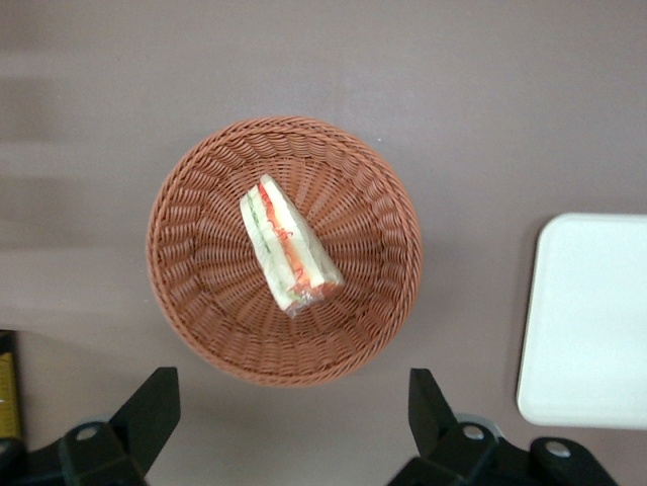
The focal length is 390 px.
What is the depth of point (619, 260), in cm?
45.8
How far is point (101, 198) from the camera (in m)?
0.462
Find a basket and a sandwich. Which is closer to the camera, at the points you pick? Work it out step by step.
Basket: at (193, 294), depth ≈ 45.6 cm
Sandwich: at (288, 258), depth ≈ 35.7 cm
Compare the depths: 35.7 < 45.6
Closer: sandwich
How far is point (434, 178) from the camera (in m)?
0.447
